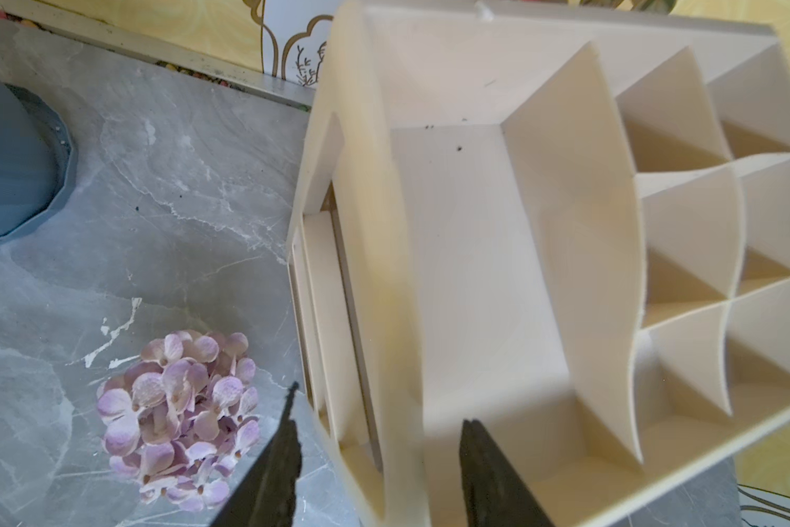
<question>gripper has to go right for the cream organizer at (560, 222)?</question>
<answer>Yes.</answer>
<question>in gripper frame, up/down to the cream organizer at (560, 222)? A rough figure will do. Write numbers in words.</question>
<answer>Thirty millimetres up.</answer>
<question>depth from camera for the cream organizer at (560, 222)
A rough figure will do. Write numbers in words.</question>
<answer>One hundred forty-three millimetres.</answer>
